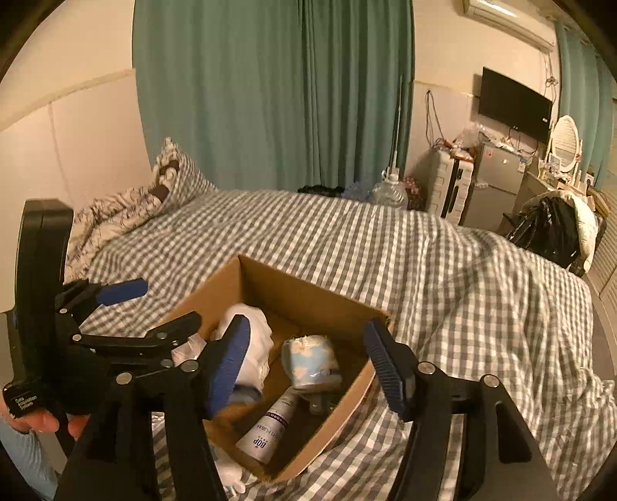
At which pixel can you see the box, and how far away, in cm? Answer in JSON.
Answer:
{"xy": [309, 297], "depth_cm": 27.6}

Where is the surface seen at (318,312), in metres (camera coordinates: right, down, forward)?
(0.013, 0.065, 0.282)

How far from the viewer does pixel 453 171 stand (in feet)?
4.40

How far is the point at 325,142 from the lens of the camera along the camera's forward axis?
204.5 cm

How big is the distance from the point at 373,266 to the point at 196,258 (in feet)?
1.12

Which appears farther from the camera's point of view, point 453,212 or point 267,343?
point 453,212

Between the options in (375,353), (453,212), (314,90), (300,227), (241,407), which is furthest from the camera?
(314,90)

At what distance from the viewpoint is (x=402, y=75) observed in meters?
1.45

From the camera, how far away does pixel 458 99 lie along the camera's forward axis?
1313 millimetres

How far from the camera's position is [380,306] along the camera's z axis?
0.35 m

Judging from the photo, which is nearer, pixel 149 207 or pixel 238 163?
pixel 149 207

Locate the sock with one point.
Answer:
(253,347)

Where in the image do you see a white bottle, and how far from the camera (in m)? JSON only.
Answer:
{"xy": [270, 432], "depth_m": 0.182}

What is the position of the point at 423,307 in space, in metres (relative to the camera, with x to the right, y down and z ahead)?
(0.181, 0.077, 0.336)

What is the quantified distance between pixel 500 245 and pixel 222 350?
1.474 feet

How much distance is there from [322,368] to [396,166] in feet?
6.92

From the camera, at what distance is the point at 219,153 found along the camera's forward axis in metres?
1.10

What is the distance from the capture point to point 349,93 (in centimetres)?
168.1

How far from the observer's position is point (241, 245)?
47.8cm

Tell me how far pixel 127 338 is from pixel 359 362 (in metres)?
0.27

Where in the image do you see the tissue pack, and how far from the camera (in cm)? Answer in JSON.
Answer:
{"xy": [310, 364], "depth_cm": 25.5}
